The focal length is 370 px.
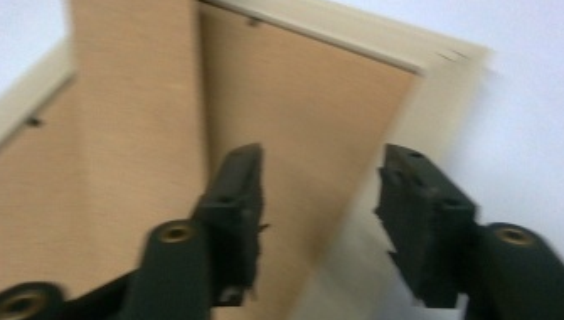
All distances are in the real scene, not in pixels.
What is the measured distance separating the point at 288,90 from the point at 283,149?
0.112 ft

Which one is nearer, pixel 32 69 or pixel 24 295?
pixel 24 295

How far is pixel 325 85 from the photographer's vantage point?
0.18m

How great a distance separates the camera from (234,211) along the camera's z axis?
7.4 centimetres

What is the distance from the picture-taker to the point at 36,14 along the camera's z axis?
0.800ft

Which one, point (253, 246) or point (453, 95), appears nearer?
point (253, 246)

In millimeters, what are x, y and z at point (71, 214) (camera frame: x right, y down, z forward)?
(-97, 25, 170)

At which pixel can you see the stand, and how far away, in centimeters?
(132, 83), 16.2 centimeters

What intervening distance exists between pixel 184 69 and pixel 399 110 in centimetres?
10.1

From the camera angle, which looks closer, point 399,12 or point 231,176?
point 231,176

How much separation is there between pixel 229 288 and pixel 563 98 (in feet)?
0.57

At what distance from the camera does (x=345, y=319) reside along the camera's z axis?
0.13 m

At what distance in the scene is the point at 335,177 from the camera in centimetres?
16.0

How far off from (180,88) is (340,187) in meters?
0.08

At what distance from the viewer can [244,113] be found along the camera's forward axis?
181 millimetres

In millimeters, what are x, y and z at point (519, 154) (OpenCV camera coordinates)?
(102, -3, 155)

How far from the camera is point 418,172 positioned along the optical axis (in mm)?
84

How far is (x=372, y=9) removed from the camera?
208 mm
